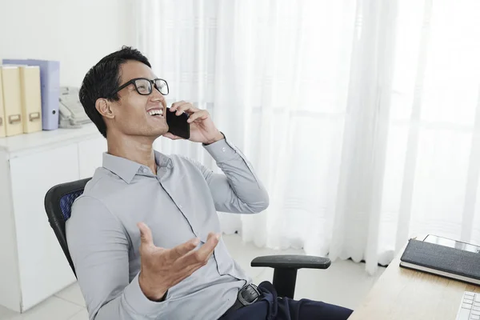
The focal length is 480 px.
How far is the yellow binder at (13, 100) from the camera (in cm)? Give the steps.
Endpoints: (9, 65), (14, 135)
Physical size ≈ 33.7 cm
Size in the image = sqrt((14 - 9)^2 + (135 - 65)^2) = 70 px
Distance = focal length * physical size / size in the image = 480 * 33.7 / 70 = 231.1 cm
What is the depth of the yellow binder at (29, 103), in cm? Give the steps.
Endpoints: (29, 65), (32, 132)
Physical size ≈ 33.3 cm
Size in the image = sqrt((32 - 29)^2 + (132 - 65)^2) = 67 px
Distance = focal length * physical size / size in the image = 480 * 33.3 / 67 = 238.6 cm
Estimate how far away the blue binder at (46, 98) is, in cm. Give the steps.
Endpoints: (44, 60), (44, 130)
Physical size ≈ 36.1 cm
Size in the image = 130 - 60 = 70 px
Distance = focal length * physical size / size in the image = 480 * 36.1 / 70 = 247.5 cm
